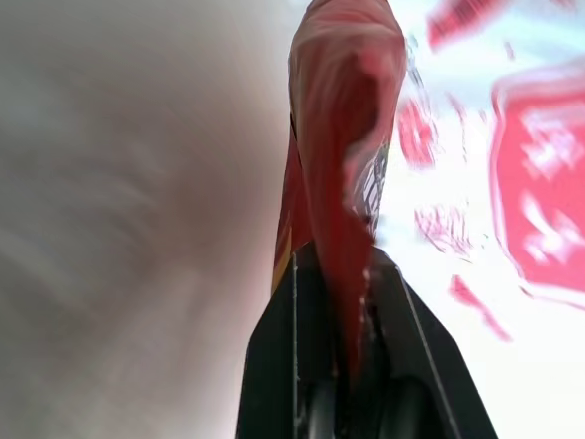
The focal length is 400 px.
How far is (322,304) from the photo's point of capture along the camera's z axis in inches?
2.69

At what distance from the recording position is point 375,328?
2.56 inches

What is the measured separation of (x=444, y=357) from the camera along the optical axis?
0.208 ft

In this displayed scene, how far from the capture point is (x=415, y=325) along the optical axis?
66 millimetres
